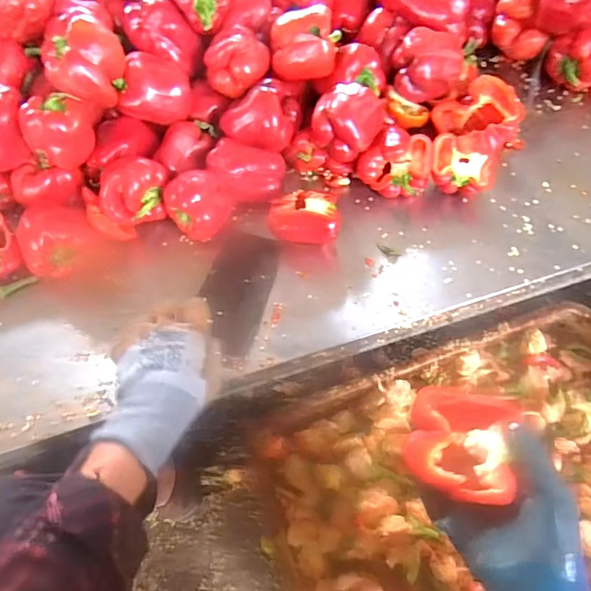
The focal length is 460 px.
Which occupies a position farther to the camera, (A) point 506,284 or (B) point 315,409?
(B) point 315,409

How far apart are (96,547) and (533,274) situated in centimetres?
51.8

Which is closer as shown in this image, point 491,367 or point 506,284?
point 506,284

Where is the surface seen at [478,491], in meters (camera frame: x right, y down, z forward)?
(0.137, 0.147, 0.338)

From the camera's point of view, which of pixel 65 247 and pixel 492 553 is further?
pixel 65 247

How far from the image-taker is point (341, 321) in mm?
536

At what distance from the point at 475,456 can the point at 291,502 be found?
312mm

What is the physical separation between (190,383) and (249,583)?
0.51m

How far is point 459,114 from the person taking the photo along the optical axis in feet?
2.03

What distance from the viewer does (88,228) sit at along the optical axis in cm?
57.5

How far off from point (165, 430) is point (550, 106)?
67.8 centimetres

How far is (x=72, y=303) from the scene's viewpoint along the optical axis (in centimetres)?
56.5

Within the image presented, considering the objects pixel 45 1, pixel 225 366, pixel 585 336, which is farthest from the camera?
pixel 585 336

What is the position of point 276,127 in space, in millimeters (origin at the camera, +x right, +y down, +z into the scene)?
(-24, -214, 585)

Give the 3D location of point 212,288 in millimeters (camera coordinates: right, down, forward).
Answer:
(-101, -9, 553)

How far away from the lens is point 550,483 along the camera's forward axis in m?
0.32

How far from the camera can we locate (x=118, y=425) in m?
0.36

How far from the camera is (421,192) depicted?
1.956 ft

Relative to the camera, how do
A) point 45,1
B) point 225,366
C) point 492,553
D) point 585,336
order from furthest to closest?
1. point 585,336
2. point 45,1
3. point 225,366
4. point 492,553

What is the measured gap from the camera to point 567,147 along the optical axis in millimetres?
634

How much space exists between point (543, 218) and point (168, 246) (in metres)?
0.48

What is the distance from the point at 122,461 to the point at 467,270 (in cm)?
42.8

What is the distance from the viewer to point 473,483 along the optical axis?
0.35 meters
